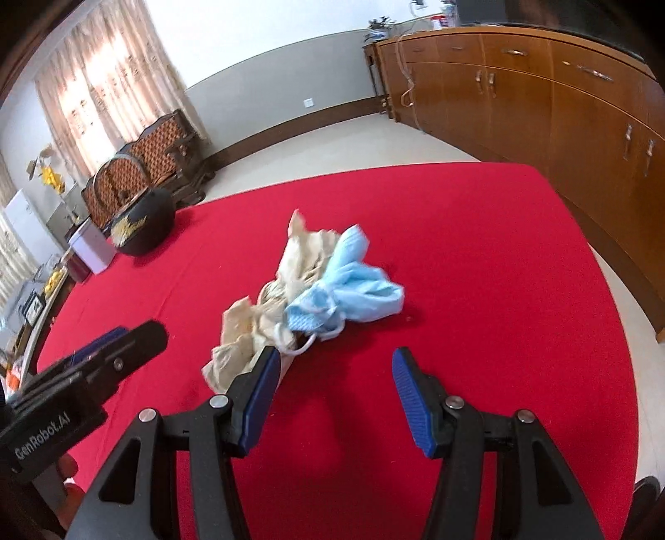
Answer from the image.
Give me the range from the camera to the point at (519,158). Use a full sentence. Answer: From where the picture was taken, the point at (519,158) is about 31.3 in away.
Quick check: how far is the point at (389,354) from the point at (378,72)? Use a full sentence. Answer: The direct distance between the point at (389,354) and the point at (378,72) works out to 99.3 in.
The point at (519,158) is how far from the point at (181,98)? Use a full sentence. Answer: The Euclidean distance from the point at (181,98) to the point at (519,158) measures 103.6 in.
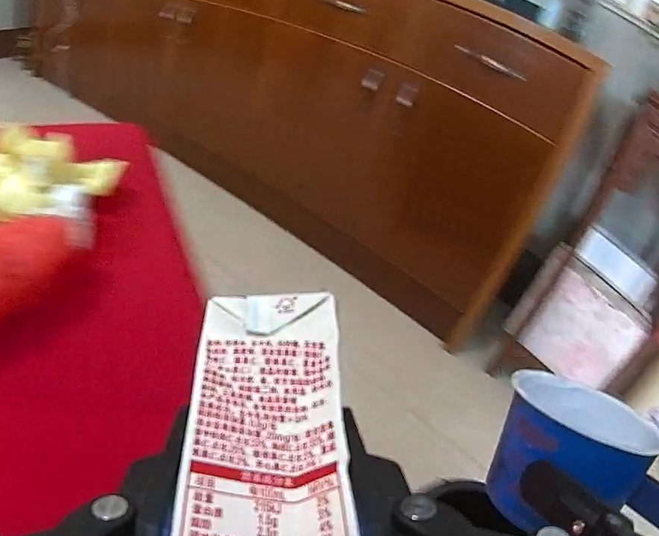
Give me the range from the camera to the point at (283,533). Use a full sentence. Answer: From where the picture was taken, the point at (283,533) is about 3.0 in away.
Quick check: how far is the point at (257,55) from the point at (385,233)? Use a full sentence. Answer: The direct distance between the point at (257,55) and the point at (385,233) works out to 22.8 in.
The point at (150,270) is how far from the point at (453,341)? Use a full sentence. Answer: The Euclidean distance from the point at (453,341) to the point at (150,270) measures 35.6 in.
